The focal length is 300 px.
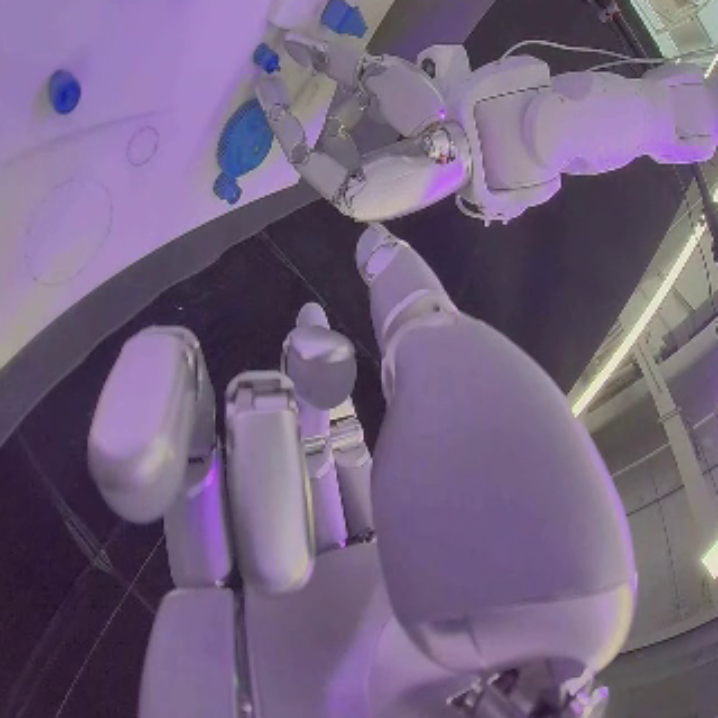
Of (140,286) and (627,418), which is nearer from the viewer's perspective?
(140,286)

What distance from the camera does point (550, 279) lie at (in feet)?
3.32

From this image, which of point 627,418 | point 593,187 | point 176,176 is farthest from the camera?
point 627,418

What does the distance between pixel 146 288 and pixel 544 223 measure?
1190mm

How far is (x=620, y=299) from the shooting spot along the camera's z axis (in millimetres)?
985

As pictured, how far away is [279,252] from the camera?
2.671 ft

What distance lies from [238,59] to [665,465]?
337.7cm

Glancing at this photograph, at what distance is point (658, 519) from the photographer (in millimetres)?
1698

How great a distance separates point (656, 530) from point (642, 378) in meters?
1.17

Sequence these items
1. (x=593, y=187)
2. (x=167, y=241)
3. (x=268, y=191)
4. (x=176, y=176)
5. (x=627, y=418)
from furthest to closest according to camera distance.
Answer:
1. (x=627, y=418)
2. (x=593, y=187)
3. (x=268, y=191)
4. (x=167, y=241)
5. (x=176, y=176)

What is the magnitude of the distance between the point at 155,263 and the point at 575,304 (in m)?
1.32

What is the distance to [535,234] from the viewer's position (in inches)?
38.27

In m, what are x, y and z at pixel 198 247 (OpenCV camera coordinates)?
(-0.178, -0.096, 0.303)

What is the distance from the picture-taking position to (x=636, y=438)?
197.5 cm

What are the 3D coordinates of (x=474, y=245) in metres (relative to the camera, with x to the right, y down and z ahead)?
(0.416, -0.335, 1.021)

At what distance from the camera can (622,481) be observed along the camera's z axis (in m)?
2.05

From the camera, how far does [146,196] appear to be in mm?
186

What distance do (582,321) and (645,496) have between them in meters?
2.20

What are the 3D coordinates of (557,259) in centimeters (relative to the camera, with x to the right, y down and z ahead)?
(76.2, -31.7, 98.5)

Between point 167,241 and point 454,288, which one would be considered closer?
point 167,241

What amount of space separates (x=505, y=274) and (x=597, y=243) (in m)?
0.43

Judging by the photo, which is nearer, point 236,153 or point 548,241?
point 236,153

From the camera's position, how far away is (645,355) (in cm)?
195.3
